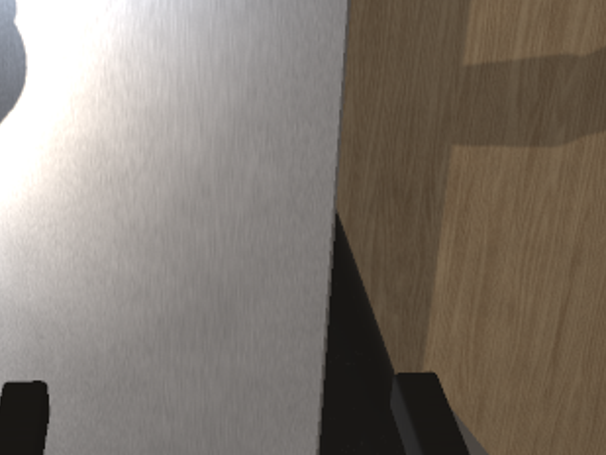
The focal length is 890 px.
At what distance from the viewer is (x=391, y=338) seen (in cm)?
161.5

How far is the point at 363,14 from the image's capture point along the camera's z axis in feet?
4.259

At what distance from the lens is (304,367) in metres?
0.474

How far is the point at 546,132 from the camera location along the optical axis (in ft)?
4.736

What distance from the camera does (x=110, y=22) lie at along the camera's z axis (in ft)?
1.193

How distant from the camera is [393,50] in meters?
1.334

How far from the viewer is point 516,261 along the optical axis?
61.61 inches

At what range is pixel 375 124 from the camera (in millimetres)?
1394
